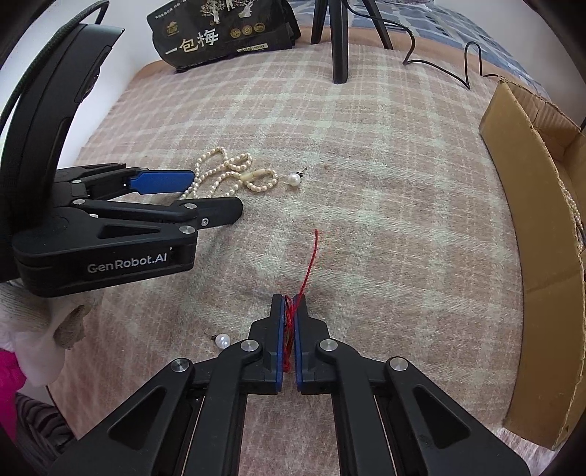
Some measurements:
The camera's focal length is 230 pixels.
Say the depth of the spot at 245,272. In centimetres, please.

13.1 cm

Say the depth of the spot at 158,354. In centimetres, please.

12.3 cm

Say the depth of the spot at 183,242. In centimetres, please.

8.3 cm

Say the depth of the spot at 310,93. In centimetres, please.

17.9 cm

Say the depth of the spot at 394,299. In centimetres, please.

10.8 cm

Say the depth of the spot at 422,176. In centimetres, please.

12.8 cm

